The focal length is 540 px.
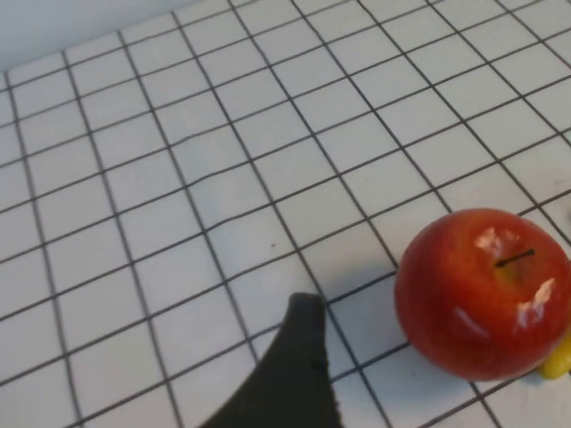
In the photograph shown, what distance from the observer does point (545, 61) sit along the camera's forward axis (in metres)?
0.386

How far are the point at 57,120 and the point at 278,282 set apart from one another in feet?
0.737

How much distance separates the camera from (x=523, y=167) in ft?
1.118

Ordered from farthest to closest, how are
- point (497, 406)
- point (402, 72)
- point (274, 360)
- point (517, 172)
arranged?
1. point (402, 72)
2. point (517, 172)
3. point (497, 406)
4. point (274, 360)

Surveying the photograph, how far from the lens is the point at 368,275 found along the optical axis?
1.033 feet

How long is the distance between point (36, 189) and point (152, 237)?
100mm

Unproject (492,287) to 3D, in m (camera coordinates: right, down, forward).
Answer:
(0.090, 0.029, 0.233)

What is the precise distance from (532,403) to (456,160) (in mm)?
154

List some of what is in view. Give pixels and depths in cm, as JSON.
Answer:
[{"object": "loose apple", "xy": [481, 292], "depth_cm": 23.3}]

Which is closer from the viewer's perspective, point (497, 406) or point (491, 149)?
point (497, 406)

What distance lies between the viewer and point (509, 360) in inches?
9.17

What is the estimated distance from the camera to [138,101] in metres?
0.415

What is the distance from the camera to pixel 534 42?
1.303 ft

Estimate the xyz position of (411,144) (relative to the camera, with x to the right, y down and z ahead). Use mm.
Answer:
(87, -51, 362)

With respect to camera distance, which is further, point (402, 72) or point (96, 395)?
point (402, 72)

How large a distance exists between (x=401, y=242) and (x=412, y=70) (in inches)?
5.72

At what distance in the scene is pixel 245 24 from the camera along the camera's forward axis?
44.7cm

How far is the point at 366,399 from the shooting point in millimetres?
279
